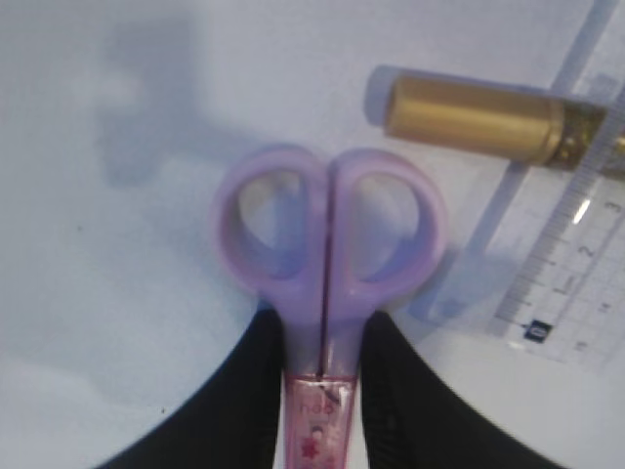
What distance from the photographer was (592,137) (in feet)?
0.31

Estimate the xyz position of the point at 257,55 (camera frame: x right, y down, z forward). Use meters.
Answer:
(-0.011, -0.033, 0.099)

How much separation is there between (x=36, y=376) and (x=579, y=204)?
139 millimetres

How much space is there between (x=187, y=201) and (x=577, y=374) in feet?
0.36

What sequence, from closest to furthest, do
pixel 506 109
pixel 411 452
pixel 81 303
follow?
1. pixel 411 452
2. pixel 506 109
3. pixel 81 303

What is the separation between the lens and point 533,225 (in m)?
0.11

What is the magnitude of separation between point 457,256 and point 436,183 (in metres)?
0.02

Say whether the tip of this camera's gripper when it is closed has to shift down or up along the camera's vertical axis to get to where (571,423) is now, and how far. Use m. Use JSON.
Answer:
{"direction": "down", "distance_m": 0.024}

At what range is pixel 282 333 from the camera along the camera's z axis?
0.367ft

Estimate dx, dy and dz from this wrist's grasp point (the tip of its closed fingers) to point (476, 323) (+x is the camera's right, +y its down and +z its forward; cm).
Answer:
(3.8, -0.5, 0.0)

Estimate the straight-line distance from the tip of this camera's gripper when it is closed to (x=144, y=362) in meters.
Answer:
0.05

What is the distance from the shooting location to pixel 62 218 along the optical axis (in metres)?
0.11

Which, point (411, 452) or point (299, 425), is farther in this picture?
point (299, 425)

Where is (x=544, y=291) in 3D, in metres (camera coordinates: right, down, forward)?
(0.051, 0.016, 0.108)

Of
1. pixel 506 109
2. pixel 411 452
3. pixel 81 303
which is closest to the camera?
pixel 411 452

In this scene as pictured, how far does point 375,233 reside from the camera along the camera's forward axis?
112mm

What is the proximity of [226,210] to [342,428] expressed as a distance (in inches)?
2.44

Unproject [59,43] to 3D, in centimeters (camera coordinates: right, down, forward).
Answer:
(-5.1, -3.5, 9.8)

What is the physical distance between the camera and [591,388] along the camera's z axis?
128mm

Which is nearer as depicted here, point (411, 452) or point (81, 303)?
point (411, 452)

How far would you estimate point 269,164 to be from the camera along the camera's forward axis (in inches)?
4.13

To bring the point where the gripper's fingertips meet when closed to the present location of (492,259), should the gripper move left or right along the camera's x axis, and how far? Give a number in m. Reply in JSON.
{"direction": "right", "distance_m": 0.040}

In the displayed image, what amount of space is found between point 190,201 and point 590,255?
91 mm

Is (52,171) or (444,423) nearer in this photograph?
(444,423)

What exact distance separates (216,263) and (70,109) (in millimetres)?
45

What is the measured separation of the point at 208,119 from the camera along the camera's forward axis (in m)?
0.10

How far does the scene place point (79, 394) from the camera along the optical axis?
127mm
